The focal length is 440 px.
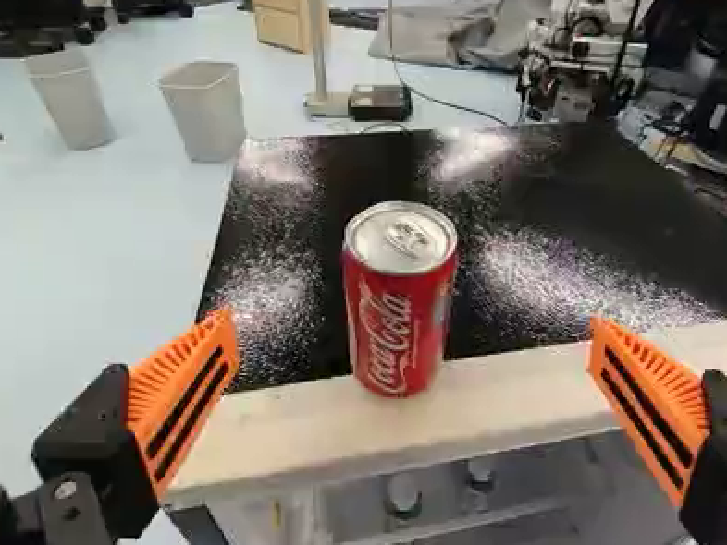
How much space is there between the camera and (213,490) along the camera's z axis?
0.843 feet

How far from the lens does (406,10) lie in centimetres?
408.7

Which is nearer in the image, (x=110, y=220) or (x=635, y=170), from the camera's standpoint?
(x=635, y=170)

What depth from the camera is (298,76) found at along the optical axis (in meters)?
2.998

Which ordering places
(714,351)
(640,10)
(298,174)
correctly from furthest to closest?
(640,10), (298,174), (714,351)

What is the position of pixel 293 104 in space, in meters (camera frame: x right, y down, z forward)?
(-0.413, -1.008, 2.633)

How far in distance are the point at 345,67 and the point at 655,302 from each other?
3224mm

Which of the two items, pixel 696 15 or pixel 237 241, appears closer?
pixel 237 241

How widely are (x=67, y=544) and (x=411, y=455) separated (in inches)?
6.93

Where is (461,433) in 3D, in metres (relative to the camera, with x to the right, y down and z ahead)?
(0.055, 0.089, 0.250)

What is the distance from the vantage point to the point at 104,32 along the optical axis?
3840 mm

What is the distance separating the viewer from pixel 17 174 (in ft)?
6.881

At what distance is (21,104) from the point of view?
2.701 metres

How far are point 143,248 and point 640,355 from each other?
1.761 m

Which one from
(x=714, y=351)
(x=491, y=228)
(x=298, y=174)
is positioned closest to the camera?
(x=714, y=351)

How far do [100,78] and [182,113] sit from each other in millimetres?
1530

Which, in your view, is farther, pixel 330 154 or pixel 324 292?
pixel 330 154

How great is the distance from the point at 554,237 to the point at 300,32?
338.9cm

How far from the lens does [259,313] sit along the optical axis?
330mm

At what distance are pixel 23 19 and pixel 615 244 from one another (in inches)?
177.77

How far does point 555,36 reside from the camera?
2.031 metres

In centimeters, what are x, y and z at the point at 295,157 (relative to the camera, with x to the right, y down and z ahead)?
(-7.3, -12.6, 48.7)

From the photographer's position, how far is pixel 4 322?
4.740 feet
